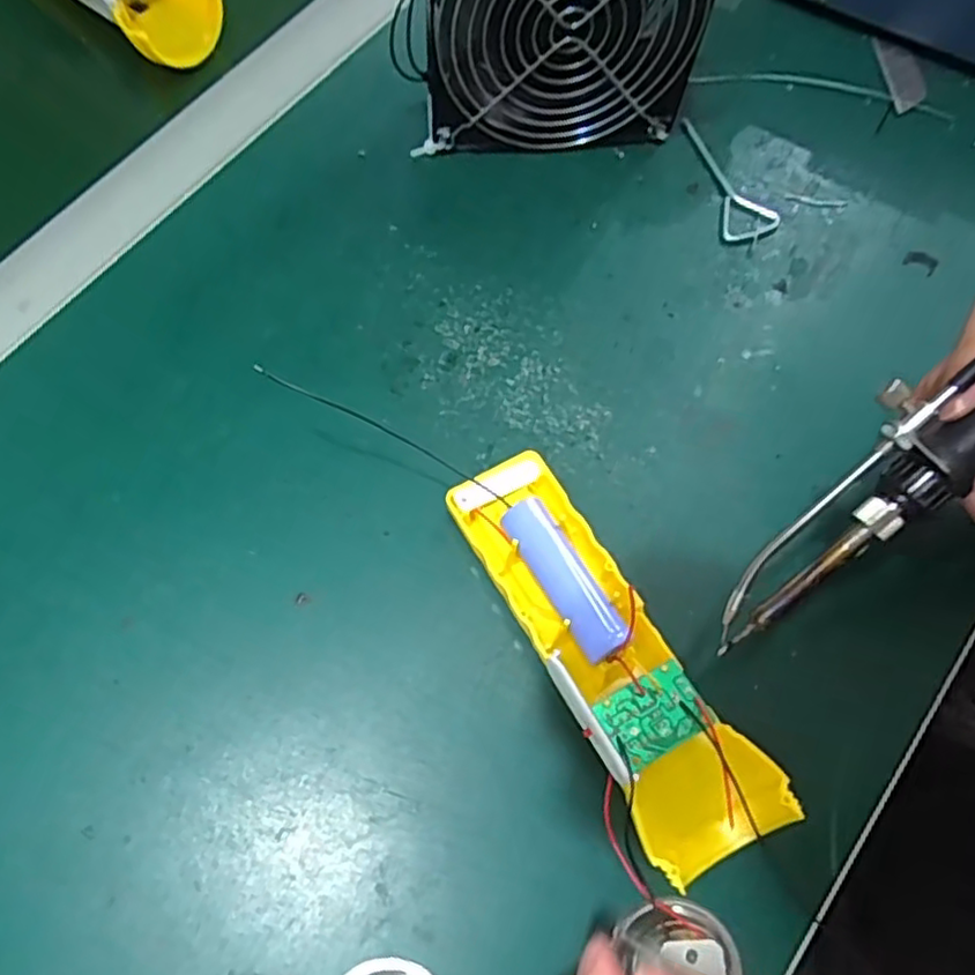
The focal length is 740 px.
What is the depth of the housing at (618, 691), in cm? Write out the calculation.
Endpoints: (499, 463), (736, 850)
Real size: about 16.7 cm
Apparent size = sqrt((736 - 499)^2 + (850 - 463)^2) = 454 px
Depth = focal length * real size / apparent size = 740 * 16.7 / 454 = 27.2 cm
